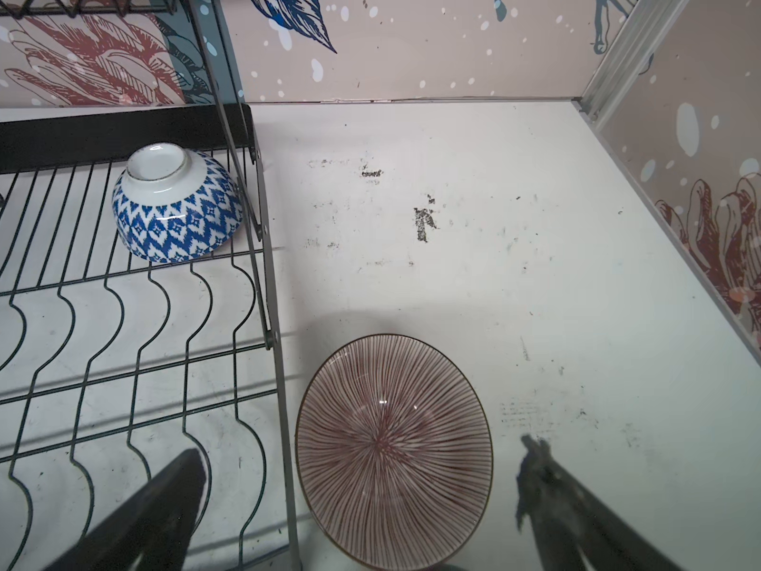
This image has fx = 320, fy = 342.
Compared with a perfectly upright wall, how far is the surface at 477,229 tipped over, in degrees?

90 deg

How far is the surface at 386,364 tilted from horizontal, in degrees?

57 deg

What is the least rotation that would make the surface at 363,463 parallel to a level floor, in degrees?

18 deg

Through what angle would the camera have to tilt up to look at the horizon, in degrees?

58 deg

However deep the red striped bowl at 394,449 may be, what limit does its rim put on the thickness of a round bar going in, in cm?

10.5 centimeters

